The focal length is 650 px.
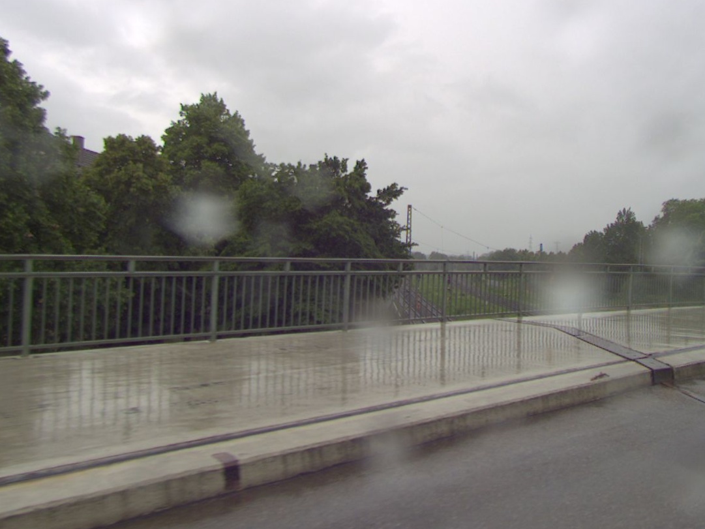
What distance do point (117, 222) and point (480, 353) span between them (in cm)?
3277

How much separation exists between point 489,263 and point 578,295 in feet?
11.3

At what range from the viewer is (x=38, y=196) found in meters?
29.2

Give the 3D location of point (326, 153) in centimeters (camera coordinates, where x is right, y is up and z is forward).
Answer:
(-150, 622, 3772)

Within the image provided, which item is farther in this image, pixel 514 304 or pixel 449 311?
pixel 514 304

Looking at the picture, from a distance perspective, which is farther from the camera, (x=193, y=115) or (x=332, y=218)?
(x=193, y=115)

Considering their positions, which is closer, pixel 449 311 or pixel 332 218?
pixel 449 311

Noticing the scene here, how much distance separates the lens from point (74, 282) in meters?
30.8

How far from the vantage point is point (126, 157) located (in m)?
38.6

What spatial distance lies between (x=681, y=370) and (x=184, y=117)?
46.2 metres

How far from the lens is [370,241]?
34.2 m

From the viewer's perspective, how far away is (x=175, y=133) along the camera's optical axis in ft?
161

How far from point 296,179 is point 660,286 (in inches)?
837

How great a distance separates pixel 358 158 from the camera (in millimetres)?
37245

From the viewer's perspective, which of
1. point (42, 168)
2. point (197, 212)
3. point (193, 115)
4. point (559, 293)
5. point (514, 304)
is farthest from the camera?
point (193, 115)

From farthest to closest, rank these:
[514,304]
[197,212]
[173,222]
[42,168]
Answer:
[197,212] > [173,222] > [42,168] > [514,304]

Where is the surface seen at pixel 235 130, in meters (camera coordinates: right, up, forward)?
(-8.63, 9.53, 47.92)

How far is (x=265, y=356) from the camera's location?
7871mm

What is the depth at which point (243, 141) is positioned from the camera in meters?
48.3

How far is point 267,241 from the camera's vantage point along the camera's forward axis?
33851mm

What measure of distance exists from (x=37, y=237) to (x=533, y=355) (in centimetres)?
2598

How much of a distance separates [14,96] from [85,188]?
10196 mm

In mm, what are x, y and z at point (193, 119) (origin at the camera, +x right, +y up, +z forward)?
(-11800, 10381, 48304)
